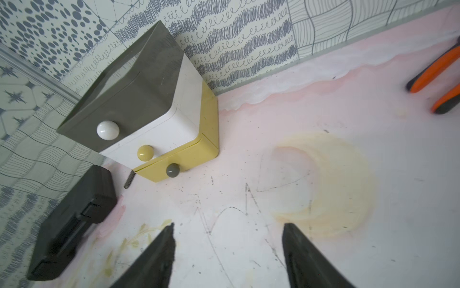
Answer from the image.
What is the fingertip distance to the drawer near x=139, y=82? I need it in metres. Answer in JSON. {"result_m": 0.204}
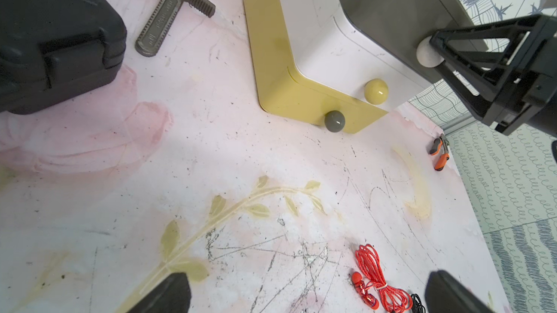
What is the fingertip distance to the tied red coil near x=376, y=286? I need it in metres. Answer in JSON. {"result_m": 0.263}
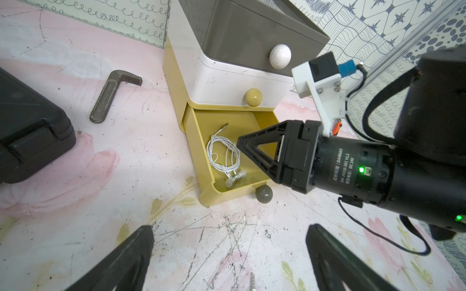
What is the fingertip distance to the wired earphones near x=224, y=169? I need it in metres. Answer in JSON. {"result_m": 0.191}
